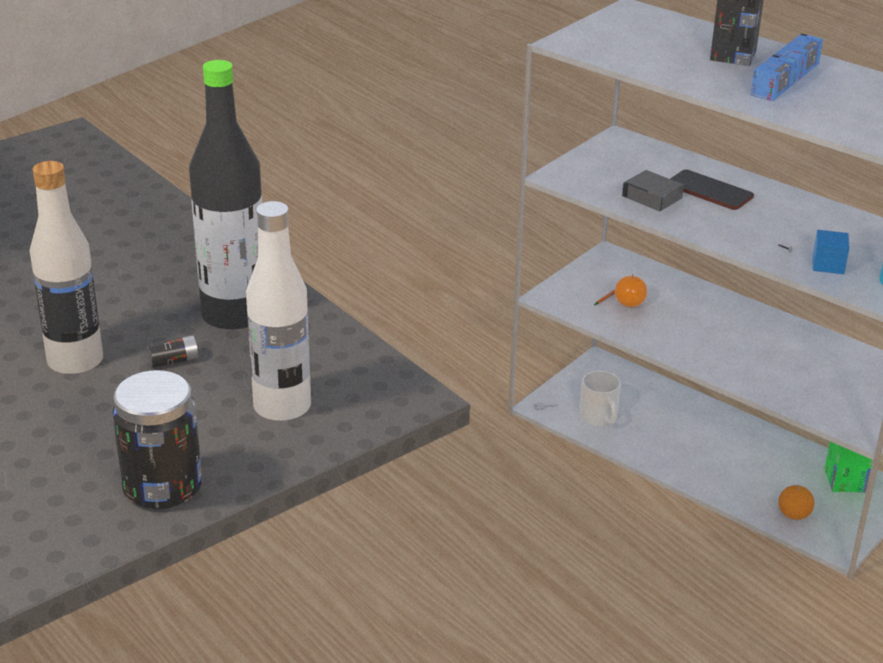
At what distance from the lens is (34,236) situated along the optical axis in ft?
5.025

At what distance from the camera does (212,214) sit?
160.0cm

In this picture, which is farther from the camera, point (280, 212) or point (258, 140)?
point (258, 140)

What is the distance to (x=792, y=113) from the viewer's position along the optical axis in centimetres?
241.4

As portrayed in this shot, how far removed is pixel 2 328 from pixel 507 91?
9.516 ft

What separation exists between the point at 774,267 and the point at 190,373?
1.250 m

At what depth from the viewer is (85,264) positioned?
5.084 ft

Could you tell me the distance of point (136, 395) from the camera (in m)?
1.378

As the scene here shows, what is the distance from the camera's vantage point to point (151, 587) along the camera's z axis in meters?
2.629

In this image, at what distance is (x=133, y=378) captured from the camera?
1.400 metres

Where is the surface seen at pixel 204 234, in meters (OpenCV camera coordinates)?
(-0.256, -0.105, 1.620)

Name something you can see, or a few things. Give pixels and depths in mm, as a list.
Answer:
- bottle (63, 278): 1538 mm
- battery (172, 351): 1605 mm

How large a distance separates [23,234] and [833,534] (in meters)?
1.618

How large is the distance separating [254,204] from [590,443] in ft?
4.917

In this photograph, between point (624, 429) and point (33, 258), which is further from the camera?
point (624, 429)

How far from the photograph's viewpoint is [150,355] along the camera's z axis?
1.602 meters

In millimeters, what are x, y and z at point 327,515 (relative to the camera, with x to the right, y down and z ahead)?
(-213, 344, 2799)

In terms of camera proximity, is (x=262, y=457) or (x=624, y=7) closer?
(x=262, y=457)
